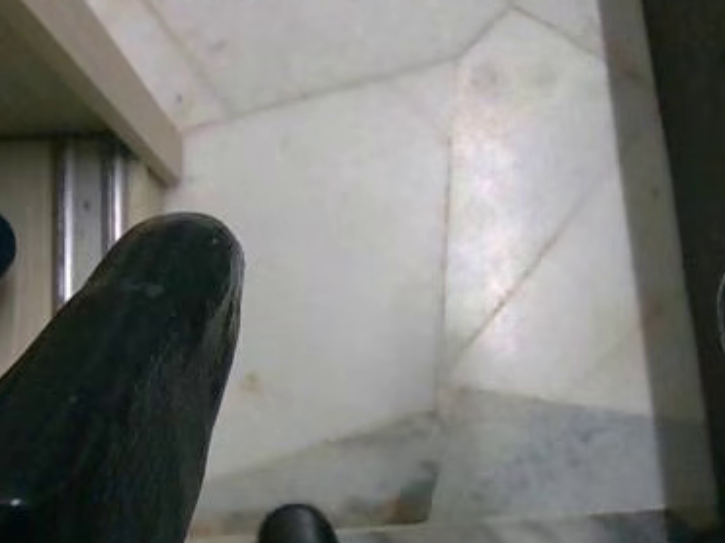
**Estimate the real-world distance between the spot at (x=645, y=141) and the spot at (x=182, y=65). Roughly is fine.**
0.46m

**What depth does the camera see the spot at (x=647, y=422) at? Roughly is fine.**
0.72m

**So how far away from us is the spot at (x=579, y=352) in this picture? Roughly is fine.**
0.73m

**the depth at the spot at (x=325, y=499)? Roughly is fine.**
0.73m

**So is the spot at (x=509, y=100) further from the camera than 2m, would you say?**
nope

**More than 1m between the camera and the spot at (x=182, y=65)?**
nope

